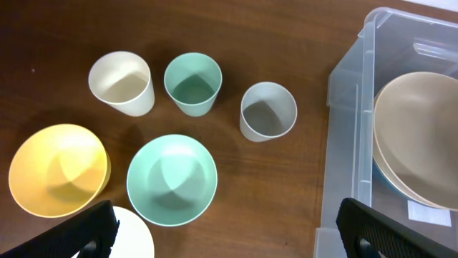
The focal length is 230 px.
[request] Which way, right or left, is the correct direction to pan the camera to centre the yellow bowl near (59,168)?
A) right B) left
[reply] B) left
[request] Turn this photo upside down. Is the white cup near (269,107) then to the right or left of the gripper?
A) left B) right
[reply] A) left
